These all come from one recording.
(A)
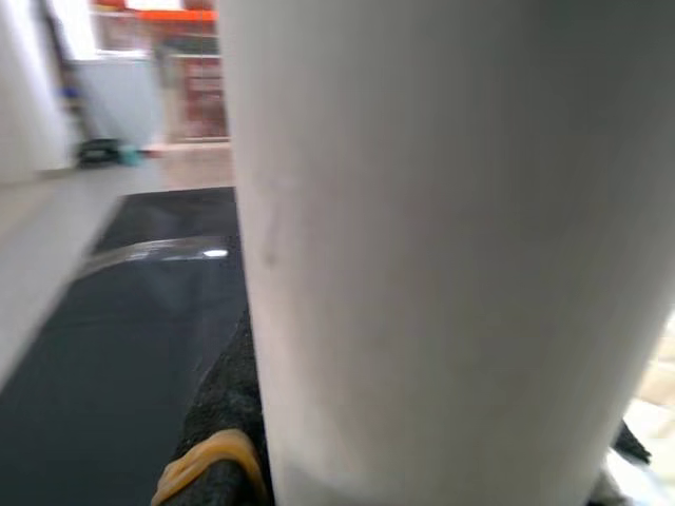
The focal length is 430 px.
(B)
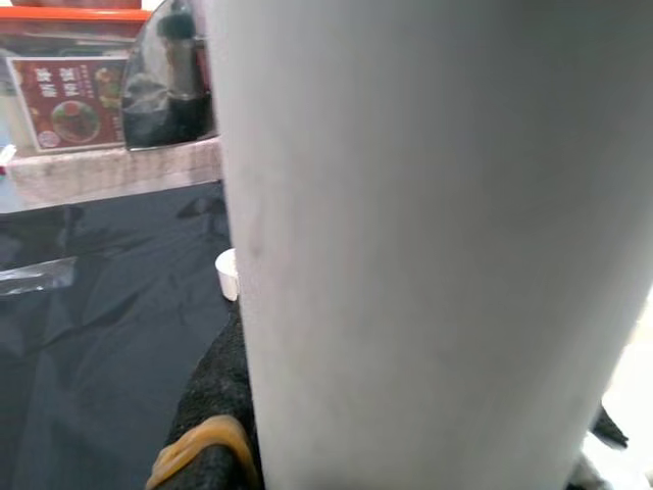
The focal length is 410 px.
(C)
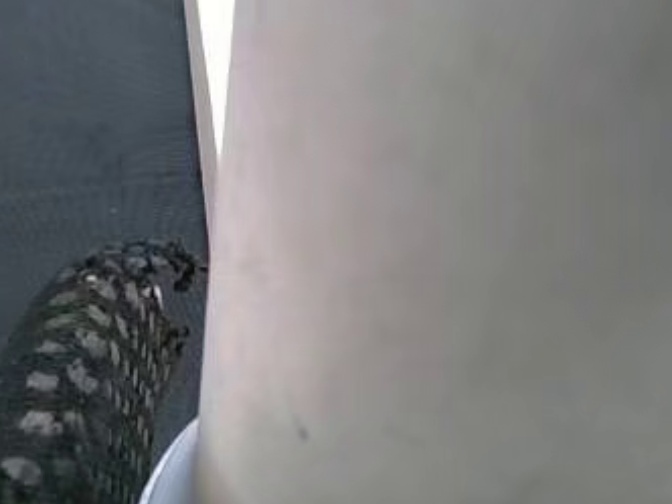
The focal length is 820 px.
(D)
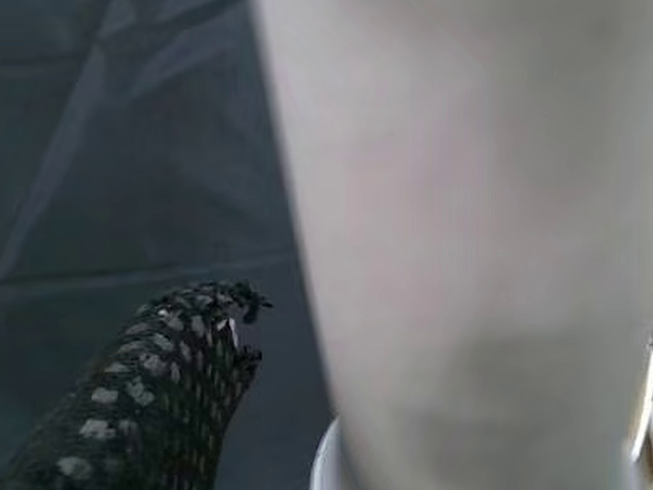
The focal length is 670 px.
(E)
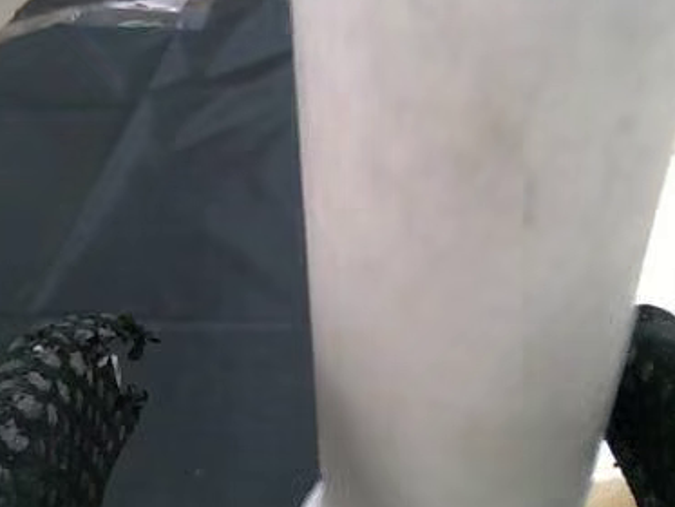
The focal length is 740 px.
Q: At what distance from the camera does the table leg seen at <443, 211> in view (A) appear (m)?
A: 0.041
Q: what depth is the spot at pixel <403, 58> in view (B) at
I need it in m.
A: 0.038
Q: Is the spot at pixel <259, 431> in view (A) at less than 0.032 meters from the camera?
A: no
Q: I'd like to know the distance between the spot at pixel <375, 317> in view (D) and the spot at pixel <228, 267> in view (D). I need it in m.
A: 0.155
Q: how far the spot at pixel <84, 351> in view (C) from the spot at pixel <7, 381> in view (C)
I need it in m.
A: 0.007
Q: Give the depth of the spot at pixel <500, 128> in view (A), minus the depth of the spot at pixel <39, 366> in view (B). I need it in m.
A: -0.268
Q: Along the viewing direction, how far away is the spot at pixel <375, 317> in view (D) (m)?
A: 0.063
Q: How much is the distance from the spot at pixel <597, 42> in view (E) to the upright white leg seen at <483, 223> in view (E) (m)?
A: 0.016
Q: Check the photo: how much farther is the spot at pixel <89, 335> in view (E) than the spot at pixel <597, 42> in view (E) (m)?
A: 0.031
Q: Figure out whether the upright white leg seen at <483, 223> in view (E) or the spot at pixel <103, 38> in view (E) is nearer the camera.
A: upright white leg seen at <483, 223> in view (E)
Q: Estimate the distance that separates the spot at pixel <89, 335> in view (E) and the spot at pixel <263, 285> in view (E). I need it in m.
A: 0.164
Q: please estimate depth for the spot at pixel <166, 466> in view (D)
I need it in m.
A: 0.069
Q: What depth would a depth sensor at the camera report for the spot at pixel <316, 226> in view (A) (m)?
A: 0.046
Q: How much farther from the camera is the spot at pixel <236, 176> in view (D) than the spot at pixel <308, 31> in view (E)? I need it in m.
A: 0.188
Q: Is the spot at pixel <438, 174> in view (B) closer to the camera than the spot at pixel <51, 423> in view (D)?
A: yes
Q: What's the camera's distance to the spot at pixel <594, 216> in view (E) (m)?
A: 0.063
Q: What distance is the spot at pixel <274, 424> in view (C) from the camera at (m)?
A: 0.055
